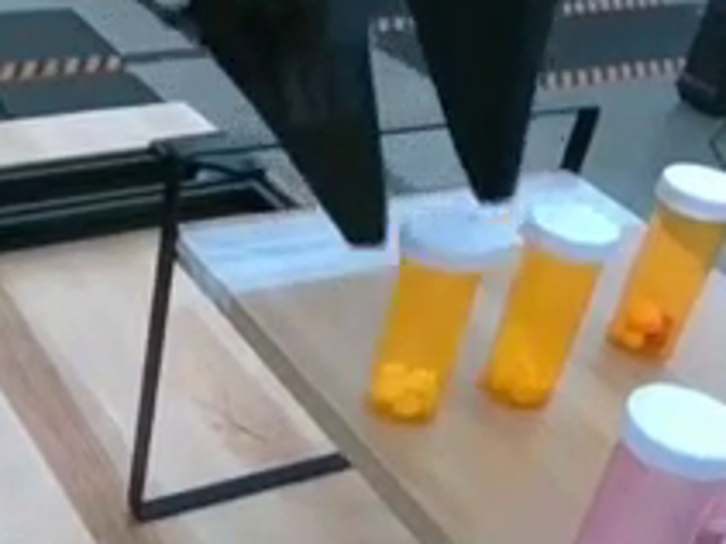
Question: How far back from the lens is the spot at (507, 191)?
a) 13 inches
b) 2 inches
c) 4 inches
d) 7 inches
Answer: a)

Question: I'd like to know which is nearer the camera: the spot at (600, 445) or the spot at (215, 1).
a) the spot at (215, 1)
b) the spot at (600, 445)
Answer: a)

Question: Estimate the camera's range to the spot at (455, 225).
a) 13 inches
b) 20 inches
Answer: a)

